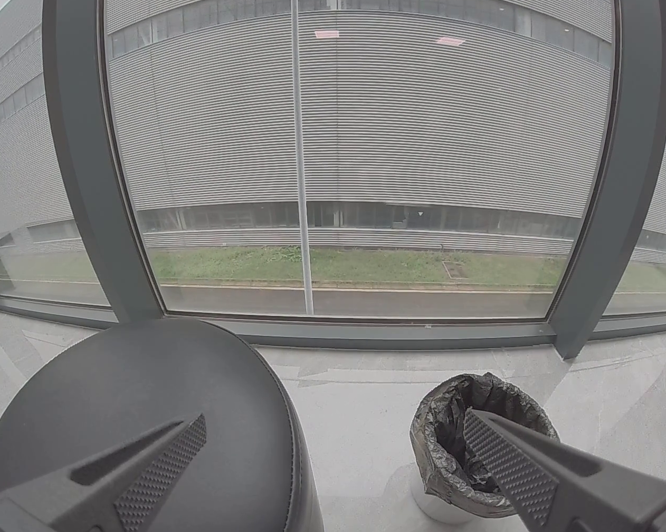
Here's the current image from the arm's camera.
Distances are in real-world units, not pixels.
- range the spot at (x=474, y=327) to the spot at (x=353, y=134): 694 millimetres.
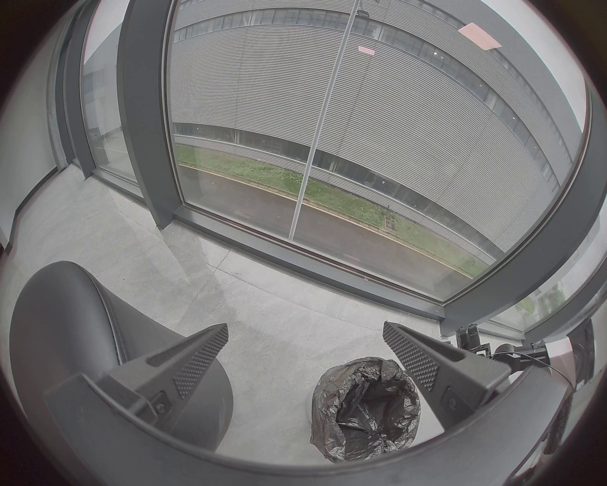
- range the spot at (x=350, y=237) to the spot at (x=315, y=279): 219 millimetres.
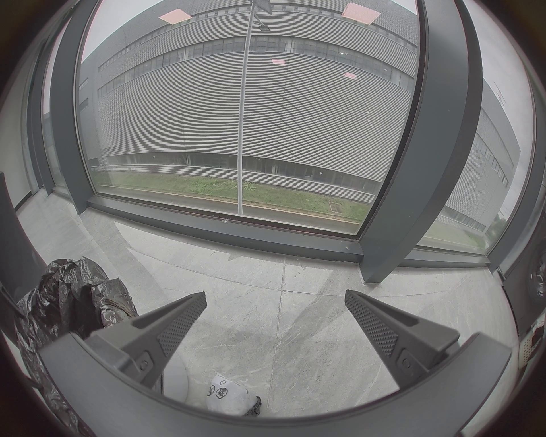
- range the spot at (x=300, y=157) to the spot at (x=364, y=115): 203 millimetres.
